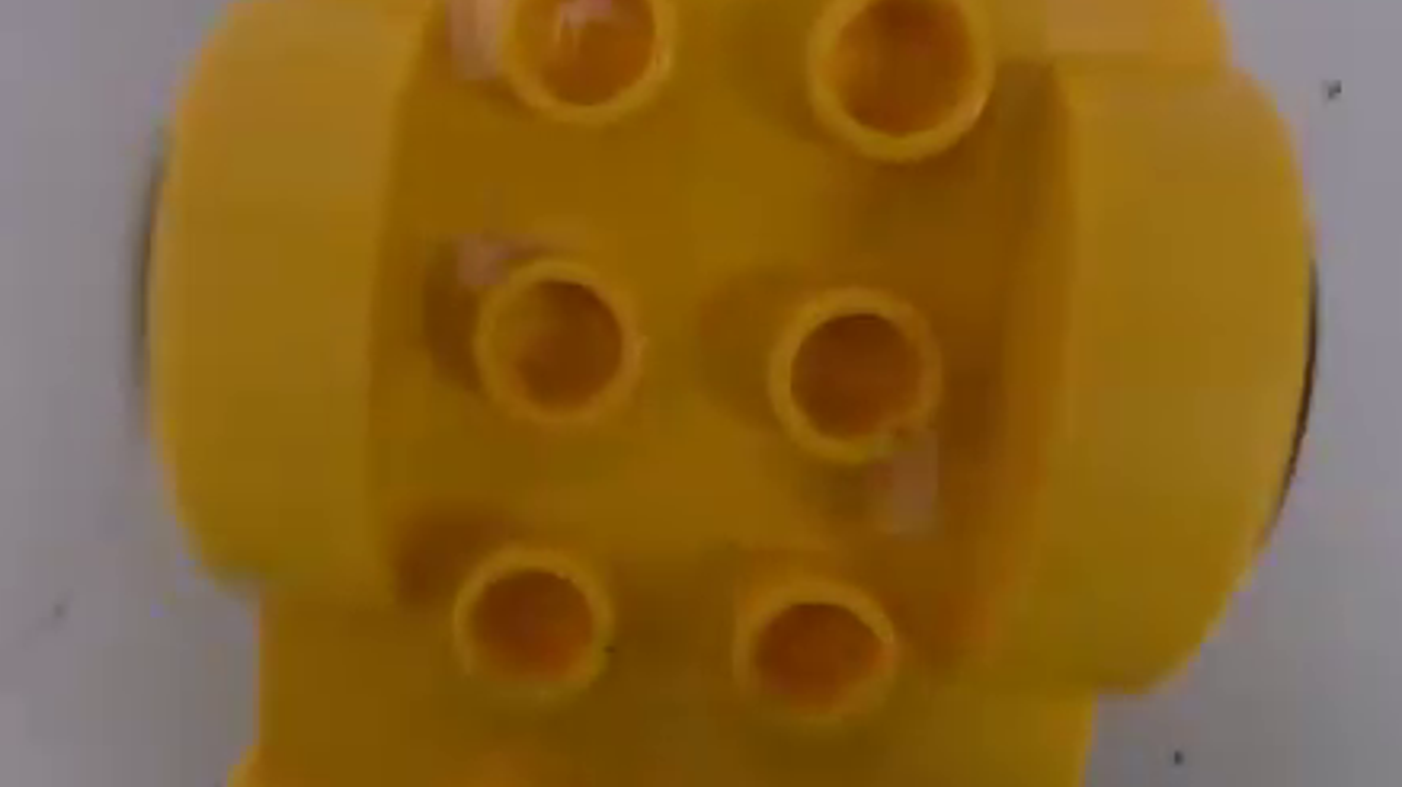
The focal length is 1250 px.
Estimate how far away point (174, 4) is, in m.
0.09
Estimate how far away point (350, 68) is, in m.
0.06
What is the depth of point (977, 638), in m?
0.07
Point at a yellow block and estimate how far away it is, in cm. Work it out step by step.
Position in the image: (731, 331)
Endpoints: (212, 567), (1243, 567)
Size in pixels = 1243 - 212 = 1031 px
True size ~ 5.5 cm
Distance from the camera = focal length * true size / size in pixels = 1250 * 5.5 / 1031 = 6.7 cm
